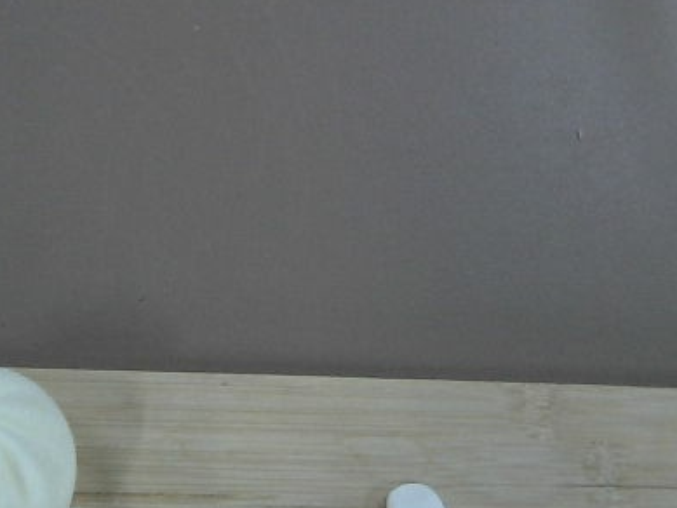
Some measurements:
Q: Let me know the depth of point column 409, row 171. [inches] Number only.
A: 12.3
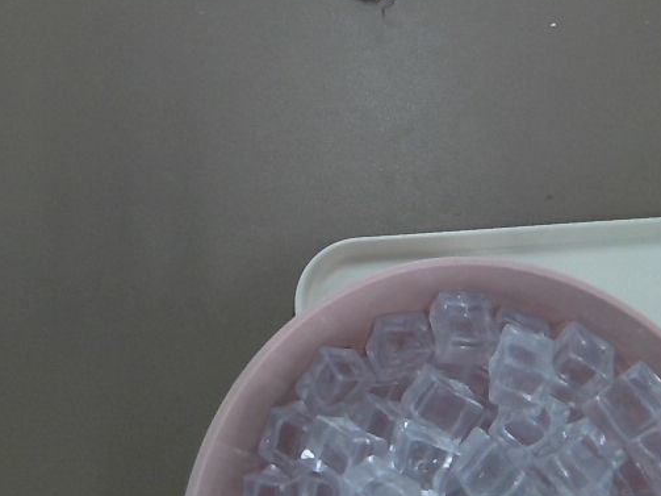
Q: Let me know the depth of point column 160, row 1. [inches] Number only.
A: 15.2
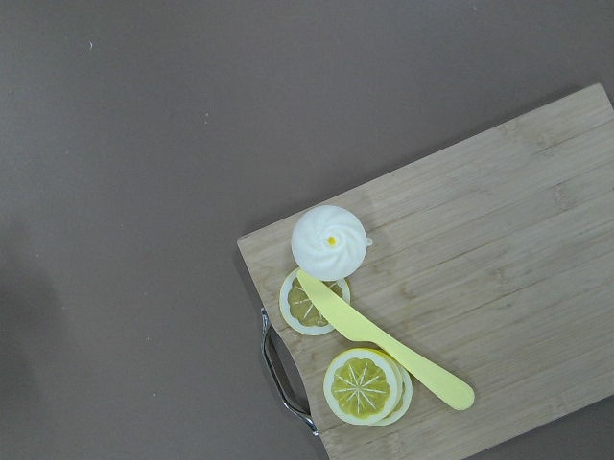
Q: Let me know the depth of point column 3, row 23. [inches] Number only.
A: 15.9
